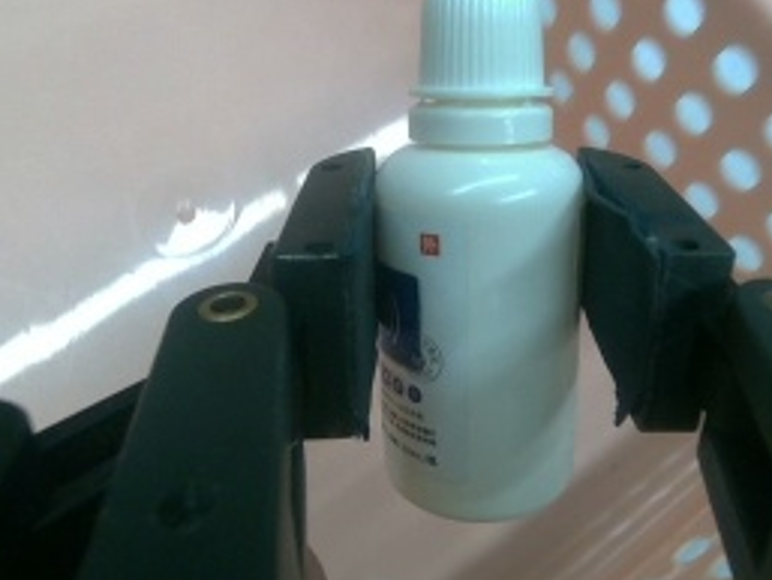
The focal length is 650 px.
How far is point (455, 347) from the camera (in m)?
0.082
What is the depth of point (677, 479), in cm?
16.3
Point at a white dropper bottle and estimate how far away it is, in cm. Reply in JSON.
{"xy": [479, 190], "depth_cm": 7.7}
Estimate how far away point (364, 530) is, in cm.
15.3
